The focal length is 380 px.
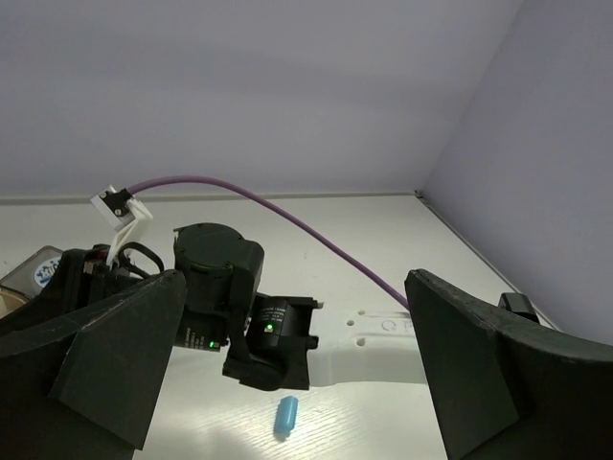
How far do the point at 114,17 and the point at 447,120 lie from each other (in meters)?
0.789

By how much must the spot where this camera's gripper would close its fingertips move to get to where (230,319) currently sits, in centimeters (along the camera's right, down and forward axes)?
(-5.6, 5.0, 14.5)

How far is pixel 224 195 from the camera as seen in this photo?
80.0 centimetres

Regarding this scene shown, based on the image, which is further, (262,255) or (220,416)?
(220,416)

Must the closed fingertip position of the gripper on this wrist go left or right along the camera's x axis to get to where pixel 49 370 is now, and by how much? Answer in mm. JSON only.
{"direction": "left", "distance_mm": 46}

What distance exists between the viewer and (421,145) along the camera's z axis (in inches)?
39.68

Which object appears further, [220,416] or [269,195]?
[269,195]

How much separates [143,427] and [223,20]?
0.649 meters

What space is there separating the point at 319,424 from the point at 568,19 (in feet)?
2.979

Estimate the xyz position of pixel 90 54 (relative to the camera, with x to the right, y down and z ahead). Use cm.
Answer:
(-33.2, -27.5, 56.2)

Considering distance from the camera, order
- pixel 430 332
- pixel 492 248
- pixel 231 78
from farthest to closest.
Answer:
pixel 492 248 → pixel 231 78 → pixel 430 332

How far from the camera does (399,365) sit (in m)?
0.312

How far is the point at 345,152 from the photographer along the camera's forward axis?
0.909 metres

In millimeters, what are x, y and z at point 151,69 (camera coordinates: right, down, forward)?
(-259, -273, 611)

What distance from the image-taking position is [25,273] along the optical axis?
43.7 cm

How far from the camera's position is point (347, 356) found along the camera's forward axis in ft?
1.014

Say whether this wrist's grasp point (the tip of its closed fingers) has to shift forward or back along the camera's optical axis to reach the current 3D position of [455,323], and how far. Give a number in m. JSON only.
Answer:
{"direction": "back", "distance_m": 0.046}

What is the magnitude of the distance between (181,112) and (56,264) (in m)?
0.351

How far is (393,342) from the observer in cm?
30.9

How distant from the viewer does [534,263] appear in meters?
0.856

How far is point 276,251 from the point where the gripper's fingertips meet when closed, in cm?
56.0

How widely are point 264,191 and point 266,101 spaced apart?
0.216 meters

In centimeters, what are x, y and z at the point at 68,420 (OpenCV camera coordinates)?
(-5.2, 4.0, 7.9)

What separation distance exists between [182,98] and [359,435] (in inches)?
23.90

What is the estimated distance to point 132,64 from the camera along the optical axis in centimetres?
59.5

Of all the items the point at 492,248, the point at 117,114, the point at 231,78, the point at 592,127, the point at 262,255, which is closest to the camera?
the point at 262,255

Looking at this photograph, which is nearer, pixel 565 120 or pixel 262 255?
pixel 262 255
